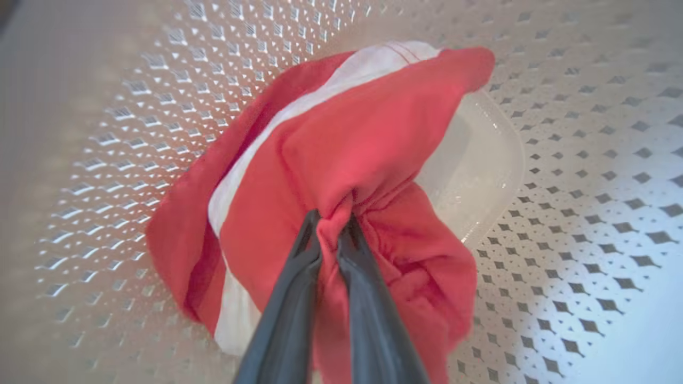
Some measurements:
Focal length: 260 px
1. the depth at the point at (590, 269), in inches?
5.0 in or so.
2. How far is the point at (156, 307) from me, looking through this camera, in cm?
It's about 16.5 cm away.
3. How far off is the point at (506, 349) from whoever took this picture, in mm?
139 mm from the camera.
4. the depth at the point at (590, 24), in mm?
The point at (590, 24) sits about 95 mm away.
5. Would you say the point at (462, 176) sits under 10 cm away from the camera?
no
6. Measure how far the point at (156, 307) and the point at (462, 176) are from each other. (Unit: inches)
Roughly 9.2 in.
